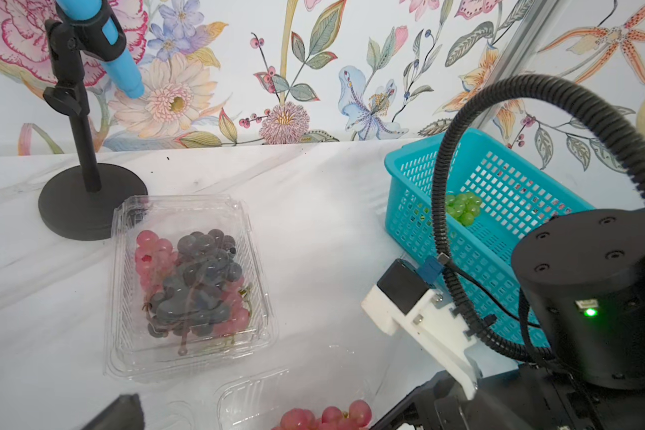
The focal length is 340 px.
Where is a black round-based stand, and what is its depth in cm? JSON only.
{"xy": [75, 211], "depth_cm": 36.7}
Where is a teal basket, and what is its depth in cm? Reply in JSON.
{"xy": [523, 197], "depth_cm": 53.2}
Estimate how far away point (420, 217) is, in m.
0.43
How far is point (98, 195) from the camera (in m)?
0.39
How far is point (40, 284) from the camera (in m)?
0.32
